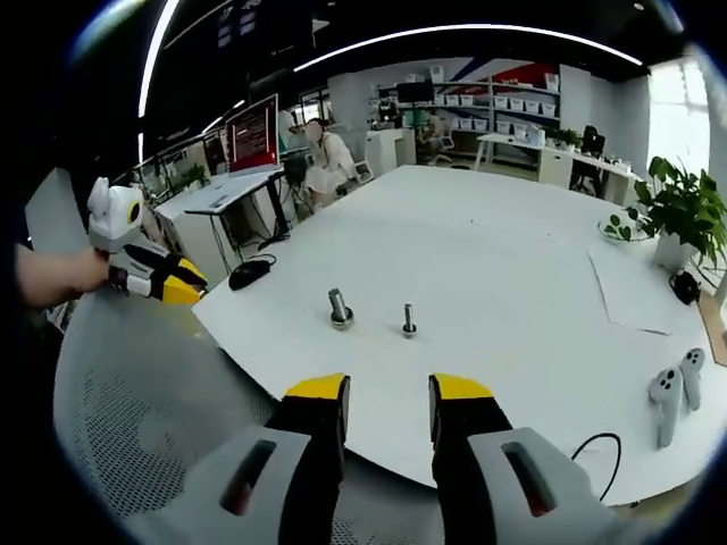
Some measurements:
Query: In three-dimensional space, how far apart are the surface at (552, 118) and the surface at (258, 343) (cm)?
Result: Best guess: 591.1 cm.
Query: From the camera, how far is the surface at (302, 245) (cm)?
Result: Depth: 60.0 cm.
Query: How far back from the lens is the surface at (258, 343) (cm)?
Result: The surface at (258, 343) sits about 35.3 cm away.
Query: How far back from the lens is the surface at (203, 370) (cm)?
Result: It's 30.5 cm away.
